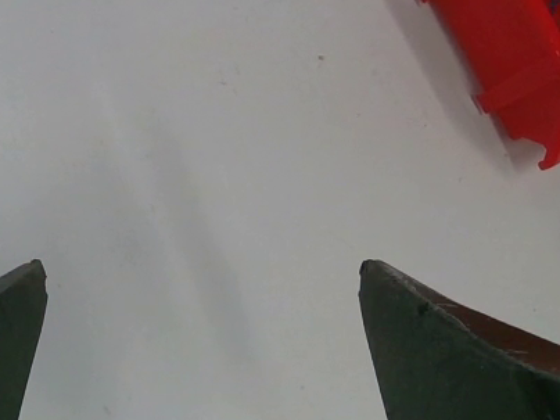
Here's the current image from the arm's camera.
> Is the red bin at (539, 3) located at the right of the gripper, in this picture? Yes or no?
yes
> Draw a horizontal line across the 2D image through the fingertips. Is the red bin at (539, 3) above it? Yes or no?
Yes.
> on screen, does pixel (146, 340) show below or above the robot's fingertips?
Below.
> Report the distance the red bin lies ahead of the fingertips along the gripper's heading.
Approx. 7.9 in.
